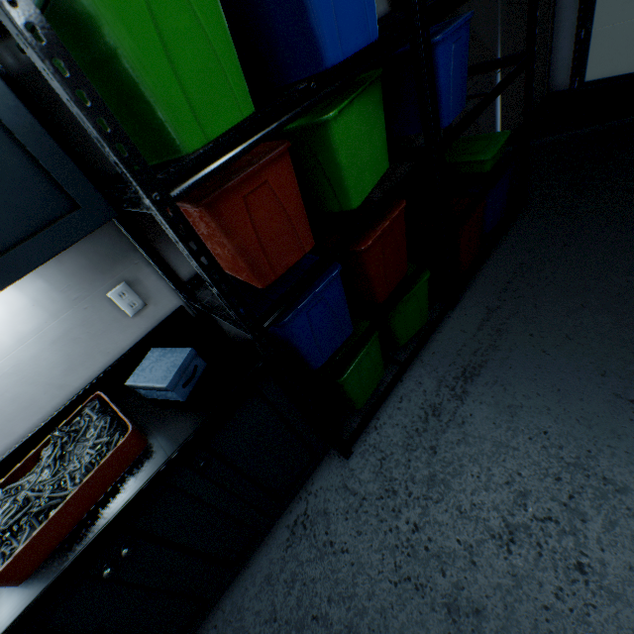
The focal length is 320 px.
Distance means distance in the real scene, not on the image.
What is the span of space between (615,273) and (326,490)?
6.64 feet

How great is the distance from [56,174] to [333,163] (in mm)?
839

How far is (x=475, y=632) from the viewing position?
42.5 inches

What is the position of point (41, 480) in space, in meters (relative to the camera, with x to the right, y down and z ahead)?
(-0.85, 0.50, 0.98)

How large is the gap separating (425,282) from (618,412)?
1.00m

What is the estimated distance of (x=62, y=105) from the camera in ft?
3.34

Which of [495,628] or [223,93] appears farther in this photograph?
[495,628]

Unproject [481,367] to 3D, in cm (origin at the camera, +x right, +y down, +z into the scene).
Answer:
(90, 27, 173)

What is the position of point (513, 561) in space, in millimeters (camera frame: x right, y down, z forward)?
(723, 897, 1165)

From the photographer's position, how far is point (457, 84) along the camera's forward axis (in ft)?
4.97

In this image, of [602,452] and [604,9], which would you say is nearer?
[602,452]

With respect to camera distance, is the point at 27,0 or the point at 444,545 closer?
the point at 27,0

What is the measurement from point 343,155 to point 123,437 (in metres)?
1.19

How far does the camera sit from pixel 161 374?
1.08m

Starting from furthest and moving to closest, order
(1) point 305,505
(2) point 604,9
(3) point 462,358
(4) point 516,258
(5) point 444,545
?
1. (2) point 604,9
2. (4) point 516,258
3. (3) point 462,358
4. (1) point 305,505
5. (5) point 444,545

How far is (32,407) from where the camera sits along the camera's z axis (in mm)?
1172

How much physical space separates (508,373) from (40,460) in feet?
6.66

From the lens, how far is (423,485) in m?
1.44

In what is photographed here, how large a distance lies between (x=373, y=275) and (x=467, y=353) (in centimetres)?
83

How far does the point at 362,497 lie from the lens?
4.93ft

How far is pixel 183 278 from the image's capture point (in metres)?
1.43

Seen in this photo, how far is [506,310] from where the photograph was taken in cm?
193

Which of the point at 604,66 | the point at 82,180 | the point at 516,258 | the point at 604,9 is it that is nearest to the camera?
the point at 82,180
